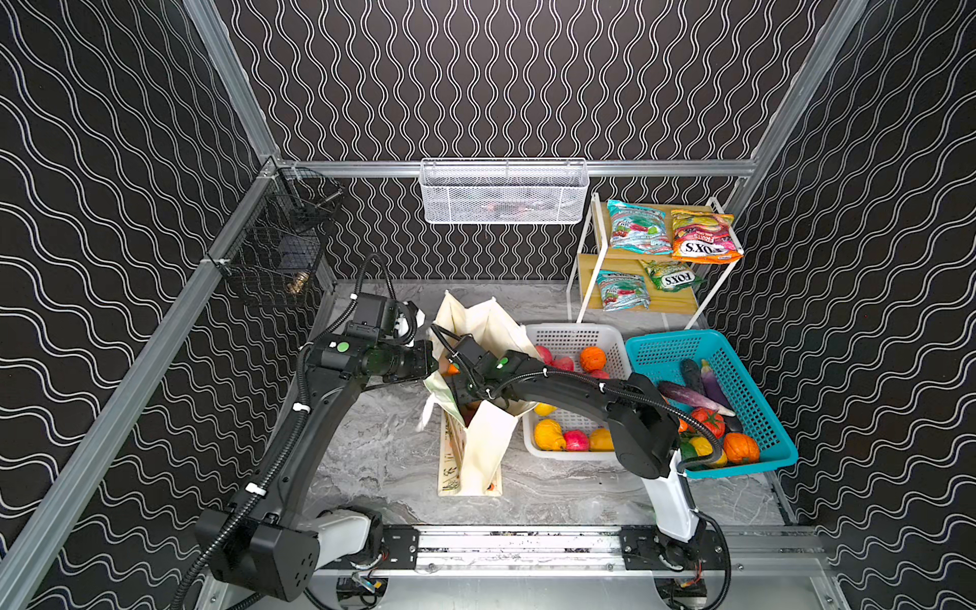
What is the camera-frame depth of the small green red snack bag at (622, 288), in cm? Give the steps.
Edges: (600, 290), (645, 287)
Physical size ≈ 11.3 cm
Apparent size = √((645 − 600)² + (290 − 287)²) = 45 px
Focal length ≈ 380 px
Distance from the camera = focal length × physical size ÷ apparent size = 380 × 11.3 ÷ 45 = 95.4 cm
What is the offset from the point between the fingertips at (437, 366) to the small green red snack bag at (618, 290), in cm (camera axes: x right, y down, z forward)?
42.1, -16.7, 17.5
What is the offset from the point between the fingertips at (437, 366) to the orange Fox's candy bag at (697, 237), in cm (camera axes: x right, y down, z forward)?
54.5, -27.0, 4.8
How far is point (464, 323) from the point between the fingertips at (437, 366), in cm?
12.7
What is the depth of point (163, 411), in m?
0.63
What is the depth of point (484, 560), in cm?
75.0
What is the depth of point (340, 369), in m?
0.49
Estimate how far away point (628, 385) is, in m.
0.54
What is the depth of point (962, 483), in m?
0.52
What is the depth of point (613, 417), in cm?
51.0
